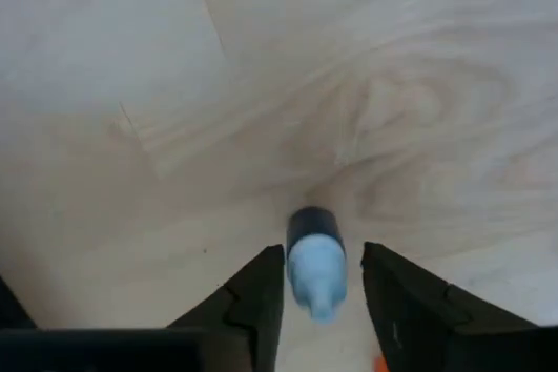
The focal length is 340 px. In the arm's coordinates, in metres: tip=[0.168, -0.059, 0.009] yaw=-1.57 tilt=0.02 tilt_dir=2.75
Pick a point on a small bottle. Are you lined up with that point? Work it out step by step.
Small bottle: at (314, 247)
Spot straight below the gripper: (320, 251)
Gap right in the picture ≈ -0.003 m
Gap up in the picture ≈ 0.012 m
Picture right, in the arm's axes = (cos(yaw), sin(yaw)) = (cos(-1.57), sin(-1.57)) = (0.001, -1.000)
Picture up, in the arm's axes = (-sin(yaw), cos(yaw)) = (1.000, 0.001)
Move = gap right × picture right + gap up × picture up = -0.003 × (0.001, -1.000) + 0.012 × (1.000, 0.001) = (0.012, 0.003) m
New position = tip + move = (0.168, -0.059) + (0.012, 0.003) = (0.180, -0.056) m
Length of the move = √(0.012² + 0.003²) = 0.012 m
Lined up (within 0.02 m)? 0.012 < 0.02, so yes
